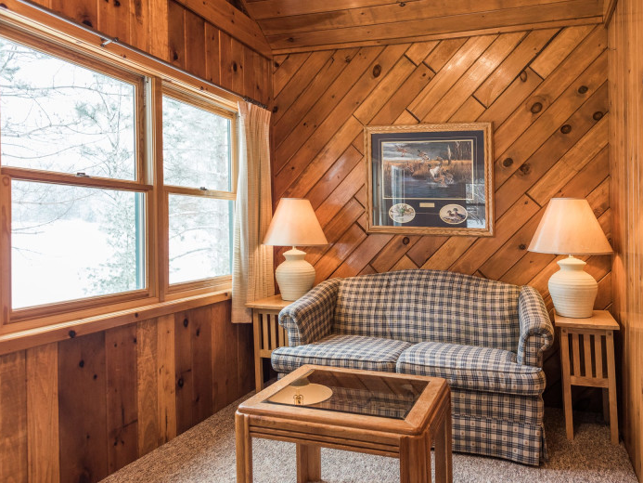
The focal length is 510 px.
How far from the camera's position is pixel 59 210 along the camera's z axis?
2.17m

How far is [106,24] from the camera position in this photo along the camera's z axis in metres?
2.27

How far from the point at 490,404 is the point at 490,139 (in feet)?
5.38

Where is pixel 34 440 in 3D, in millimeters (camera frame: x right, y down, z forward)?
(-1097, 762, 1984)

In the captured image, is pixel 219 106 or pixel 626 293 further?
pixel 219 106

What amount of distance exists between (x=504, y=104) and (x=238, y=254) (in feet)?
6.33

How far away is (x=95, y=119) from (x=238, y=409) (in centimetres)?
147

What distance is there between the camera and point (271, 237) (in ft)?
10.7

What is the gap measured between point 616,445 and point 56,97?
3088mm

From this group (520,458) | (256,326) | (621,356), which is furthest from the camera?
(256,326)

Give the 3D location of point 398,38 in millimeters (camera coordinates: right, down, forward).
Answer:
(515, -1354, 3384)

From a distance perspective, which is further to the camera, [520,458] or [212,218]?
[212,218]

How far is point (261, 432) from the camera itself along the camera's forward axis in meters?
1.78

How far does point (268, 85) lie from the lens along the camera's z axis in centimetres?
369

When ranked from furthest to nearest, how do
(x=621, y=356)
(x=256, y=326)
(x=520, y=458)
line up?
(x=256, y=326)
(x=621, y=356)
(x=520, y=458)

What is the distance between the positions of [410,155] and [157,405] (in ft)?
7.04

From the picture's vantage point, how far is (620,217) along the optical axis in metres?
2.66

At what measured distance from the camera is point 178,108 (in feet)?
9.46

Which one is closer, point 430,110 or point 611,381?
point 611,381

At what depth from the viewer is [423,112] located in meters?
3.36

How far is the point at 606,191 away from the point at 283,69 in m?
2.32

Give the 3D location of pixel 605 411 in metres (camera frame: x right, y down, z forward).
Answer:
(1.56, 0.93, 2.75)

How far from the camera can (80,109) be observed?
89.3 inches
